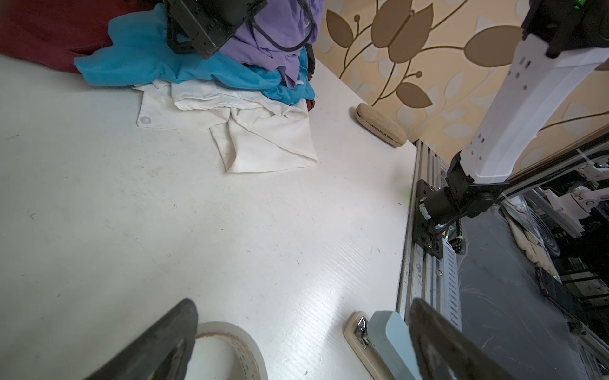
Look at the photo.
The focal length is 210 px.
- nearest pick (the spot at (320,351), the spot at (481,56)): The spot at (320,351).
- nearest pick (the spot at (324,149), the spot at (494,230)): The spot at (324,149).
- nearest pick (the spot at (518,280), the spot at (452,349)): The spot at (452,349).
- the spot at (382,89) camera distance: 67.4 centimetres.
